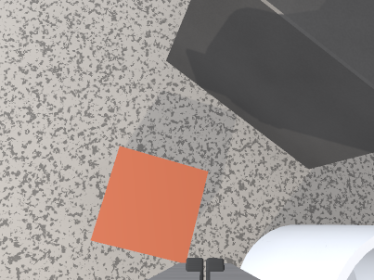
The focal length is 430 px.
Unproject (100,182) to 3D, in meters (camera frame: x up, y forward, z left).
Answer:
(-0.020, 0.208, 0.042)

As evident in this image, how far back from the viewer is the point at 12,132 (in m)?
0.204

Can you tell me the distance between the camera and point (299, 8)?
13.9 centimetres

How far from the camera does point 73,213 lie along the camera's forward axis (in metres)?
0.203

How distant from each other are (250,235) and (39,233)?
0.334 feet

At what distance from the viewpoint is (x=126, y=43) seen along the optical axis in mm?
224

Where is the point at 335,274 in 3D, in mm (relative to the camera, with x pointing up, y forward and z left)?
(-42, 133, -47)

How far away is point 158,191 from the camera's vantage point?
0.572ft

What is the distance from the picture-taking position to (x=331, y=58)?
140 mm

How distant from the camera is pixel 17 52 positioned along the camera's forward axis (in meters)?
0.212

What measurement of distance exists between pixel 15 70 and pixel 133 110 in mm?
60

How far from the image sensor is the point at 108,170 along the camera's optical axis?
210 millimetres

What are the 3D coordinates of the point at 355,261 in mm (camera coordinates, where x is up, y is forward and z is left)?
(-39, 133, -53)

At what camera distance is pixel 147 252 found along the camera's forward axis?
16.9cm
